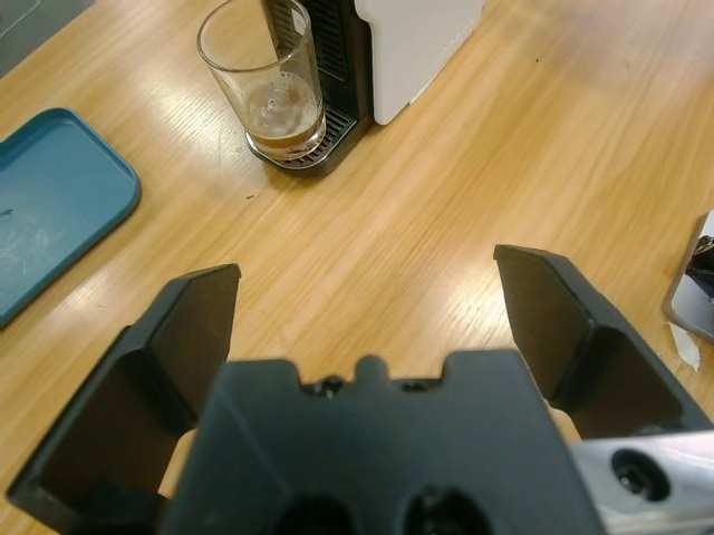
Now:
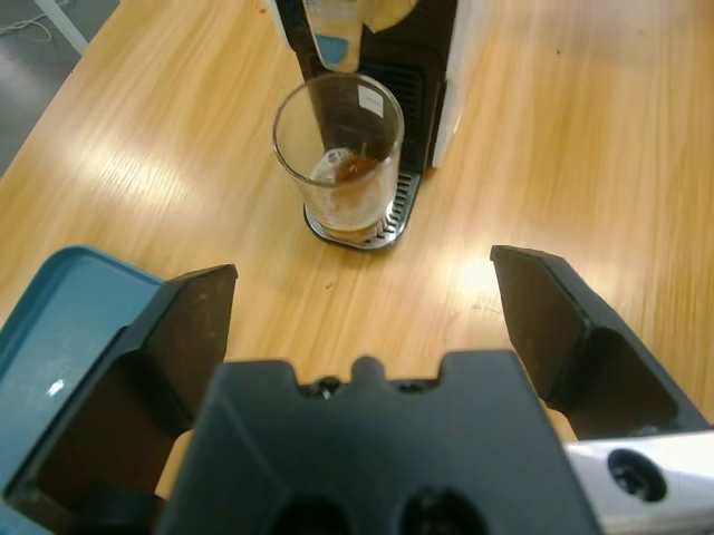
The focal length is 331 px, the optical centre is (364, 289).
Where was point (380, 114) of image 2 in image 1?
[304, 33]
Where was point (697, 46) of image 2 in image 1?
[681, 88]
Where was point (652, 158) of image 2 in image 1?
[584, 172]
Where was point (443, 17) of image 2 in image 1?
out of view
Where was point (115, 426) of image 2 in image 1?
on the gripper
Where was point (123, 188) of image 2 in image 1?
[121, 76]
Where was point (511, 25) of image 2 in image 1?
[504, 28]
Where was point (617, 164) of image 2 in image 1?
[548, 168]
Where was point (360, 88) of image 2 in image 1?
[292, 12]
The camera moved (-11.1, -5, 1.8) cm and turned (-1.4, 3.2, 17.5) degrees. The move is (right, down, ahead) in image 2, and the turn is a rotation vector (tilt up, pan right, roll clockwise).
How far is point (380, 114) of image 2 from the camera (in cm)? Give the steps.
Same point in image 1: (304, 33)
Lens distortion: small
With the camera's turn undone = (304, 33) rotated by (1.4, -3.2, -17.5) degrees = (205, 49)
Shift in x = 205 - 380 = -175 px
Pixels from centre = 205 - 364 = -159 px
Depth = (focal length * move right - pixels from centre * move ahead) / shift = (331 * (-11.1) - (-159) * 1.8) / (-175) = (-3674.1 - (-286.2)) / (-175) = -3387.9 / (-175) = 19.4 cm
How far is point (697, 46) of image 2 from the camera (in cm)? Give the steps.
Same point in image 1: (681, 88)
Lens distortion: too large to triangulate
Estimated depth ≈ 31.0 cm
